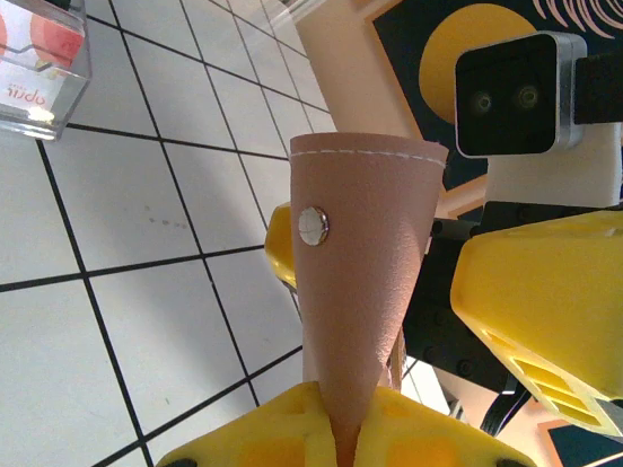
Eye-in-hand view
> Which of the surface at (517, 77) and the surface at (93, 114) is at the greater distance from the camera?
surface at (93, 114)
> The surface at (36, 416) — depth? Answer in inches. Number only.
8.3
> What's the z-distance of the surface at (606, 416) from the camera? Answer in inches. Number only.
3.7
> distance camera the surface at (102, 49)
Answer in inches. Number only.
13.7
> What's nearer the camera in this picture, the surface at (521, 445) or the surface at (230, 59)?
surface at (230, 59)
